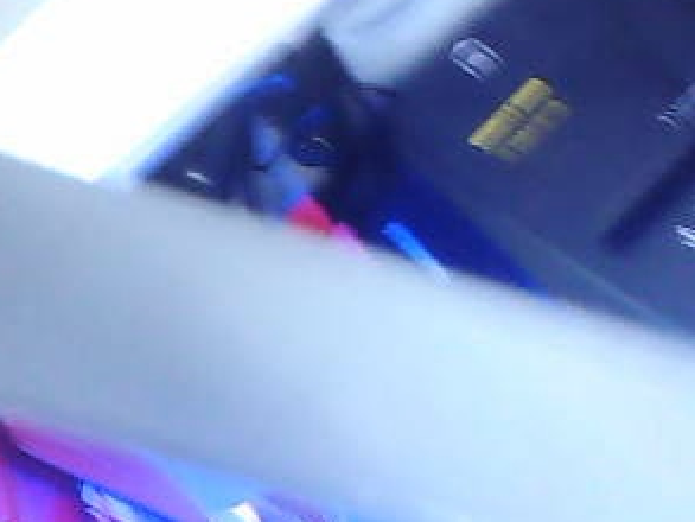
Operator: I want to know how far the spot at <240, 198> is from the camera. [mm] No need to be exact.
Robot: 768 mm
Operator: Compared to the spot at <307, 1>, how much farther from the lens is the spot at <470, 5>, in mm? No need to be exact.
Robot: 281 mm
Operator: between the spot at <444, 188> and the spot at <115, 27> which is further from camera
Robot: the spot at <444, 188>
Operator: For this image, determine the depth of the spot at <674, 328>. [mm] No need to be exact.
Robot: 700 mm
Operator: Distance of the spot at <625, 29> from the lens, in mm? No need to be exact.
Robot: 769 mm
